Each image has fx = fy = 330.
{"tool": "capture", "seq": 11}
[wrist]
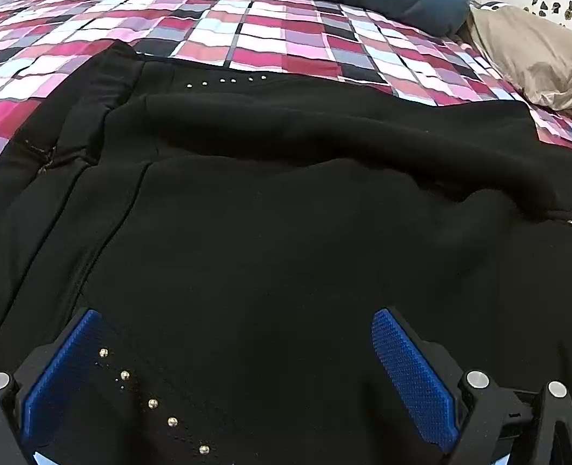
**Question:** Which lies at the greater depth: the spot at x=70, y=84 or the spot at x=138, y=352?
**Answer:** spot at x=70, y=84

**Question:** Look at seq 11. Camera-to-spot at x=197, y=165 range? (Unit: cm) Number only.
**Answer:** 21.2

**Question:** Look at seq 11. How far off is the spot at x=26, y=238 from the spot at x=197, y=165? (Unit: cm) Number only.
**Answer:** 12.2

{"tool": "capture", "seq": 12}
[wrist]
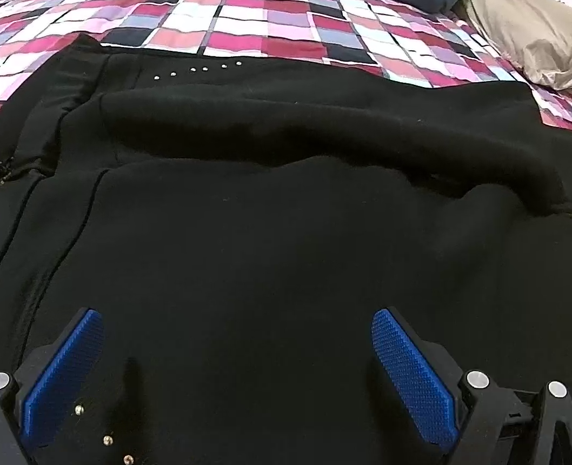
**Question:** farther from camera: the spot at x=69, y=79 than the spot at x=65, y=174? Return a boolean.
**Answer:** True

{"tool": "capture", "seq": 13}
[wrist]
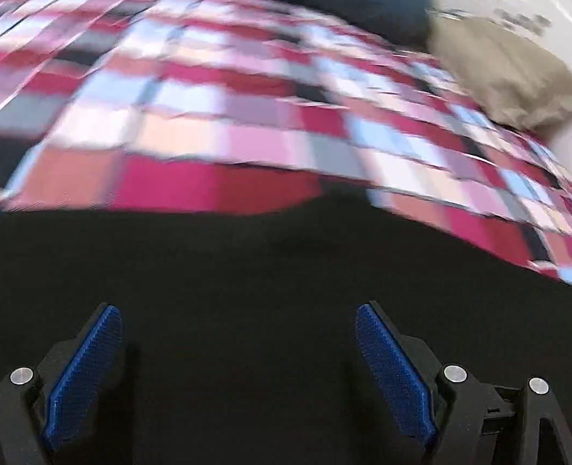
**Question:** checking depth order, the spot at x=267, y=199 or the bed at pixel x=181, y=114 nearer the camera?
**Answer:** spot at x=267, y=199

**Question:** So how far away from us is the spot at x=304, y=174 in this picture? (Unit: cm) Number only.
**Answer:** 26.2

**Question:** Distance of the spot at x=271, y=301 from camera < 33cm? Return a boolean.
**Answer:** True

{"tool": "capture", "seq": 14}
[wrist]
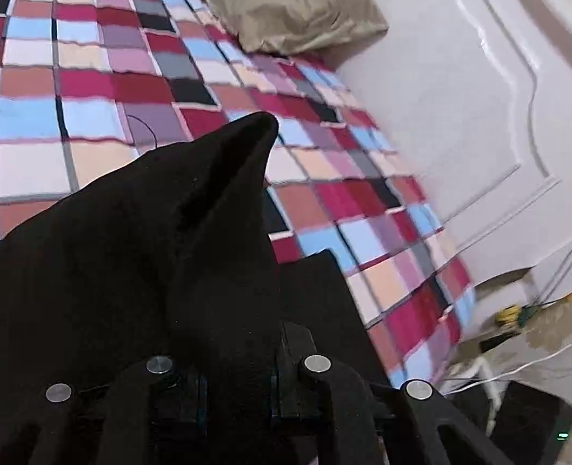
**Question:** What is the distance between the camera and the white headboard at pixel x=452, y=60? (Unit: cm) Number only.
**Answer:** 57.5

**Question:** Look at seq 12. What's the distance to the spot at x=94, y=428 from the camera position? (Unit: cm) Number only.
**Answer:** 10.7

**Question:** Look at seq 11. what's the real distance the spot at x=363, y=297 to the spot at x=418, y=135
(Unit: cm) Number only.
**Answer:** 12.6

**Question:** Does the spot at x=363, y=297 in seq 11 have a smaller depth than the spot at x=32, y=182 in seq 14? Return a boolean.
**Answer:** True

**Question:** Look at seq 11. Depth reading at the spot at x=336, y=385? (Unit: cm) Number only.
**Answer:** 14.5

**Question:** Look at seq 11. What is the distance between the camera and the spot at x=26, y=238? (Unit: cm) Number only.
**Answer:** 15.1

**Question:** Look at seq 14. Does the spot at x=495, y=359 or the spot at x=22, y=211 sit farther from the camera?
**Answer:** spot at x=495, y=359

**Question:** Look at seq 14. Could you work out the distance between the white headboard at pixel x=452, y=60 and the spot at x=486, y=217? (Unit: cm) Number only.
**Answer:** 33.2

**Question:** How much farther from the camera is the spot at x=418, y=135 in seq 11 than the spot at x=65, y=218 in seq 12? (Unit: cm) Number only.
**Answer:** 6.5

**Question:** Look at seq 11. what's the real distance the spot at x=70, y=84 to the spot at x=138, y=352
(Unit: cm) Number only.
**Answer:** 23.2

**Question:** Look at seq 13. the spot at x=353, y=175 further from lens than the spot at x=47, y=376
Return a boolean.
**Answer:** True

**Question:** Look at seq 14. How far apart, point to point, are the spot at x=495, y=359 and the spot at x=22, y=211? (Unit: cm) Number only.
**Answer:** 86.3

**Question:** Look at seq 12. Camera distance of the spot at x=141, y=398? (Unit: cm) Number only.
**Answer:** 11.9

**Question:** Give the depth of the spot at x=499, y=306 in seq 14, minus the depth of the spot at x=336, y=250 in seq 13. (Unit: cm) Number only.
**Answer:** 38.0

